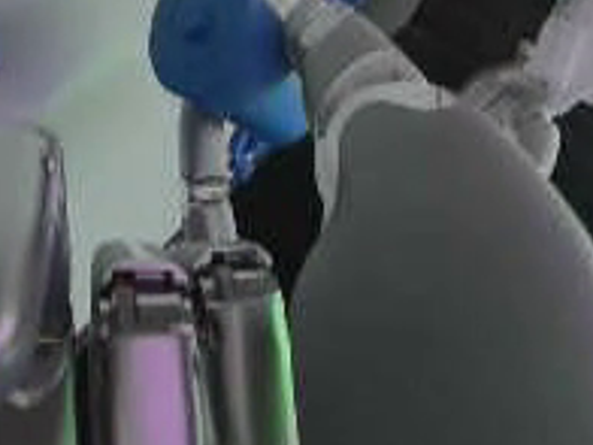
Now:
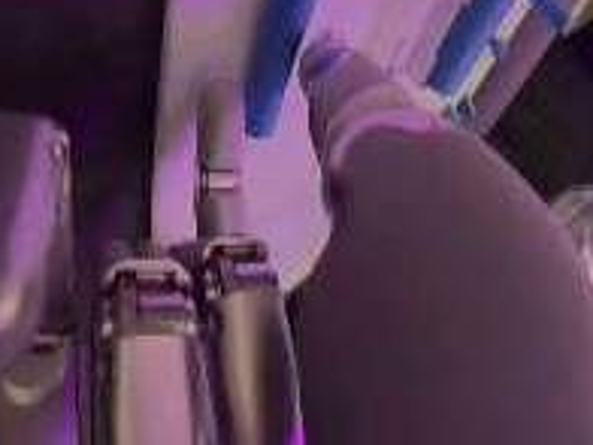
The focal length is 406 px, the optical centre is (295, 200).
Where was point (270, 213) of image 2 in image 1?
[82, 153]
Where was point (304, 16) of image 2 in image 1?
out of view
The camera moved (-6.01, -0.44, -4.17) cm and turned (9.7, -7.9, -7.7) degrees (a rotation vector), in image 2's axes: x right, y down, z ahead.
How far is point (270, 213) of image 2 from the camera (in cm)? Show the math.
Match in image 1: (82, 153)
Lens distortion: too large to triangulate
Depth ≈ 23.1 cm
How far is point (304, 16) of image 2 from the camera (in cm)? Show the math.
Match in image 1: out of view, so can't triangulate
Depth ≈ 11.5 cm
